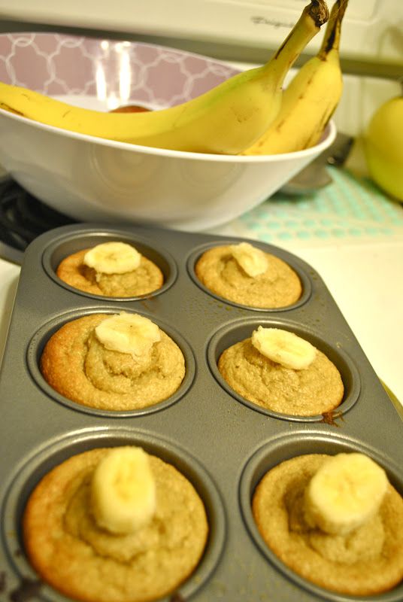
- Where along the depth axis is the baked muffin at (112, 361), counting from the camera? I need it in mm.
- I'd say 360mm.
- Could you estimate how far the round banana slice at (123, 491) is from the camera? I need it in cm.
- It's 29.3cm away.
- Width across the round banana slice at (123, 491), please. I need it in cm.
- It's about 3.0cm across.
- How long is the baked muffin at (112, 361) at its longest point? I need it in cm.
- Roughly 6.1cm.
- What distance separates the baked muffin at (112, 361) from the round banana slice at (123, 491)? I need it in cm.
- Roughly 7.8cm.
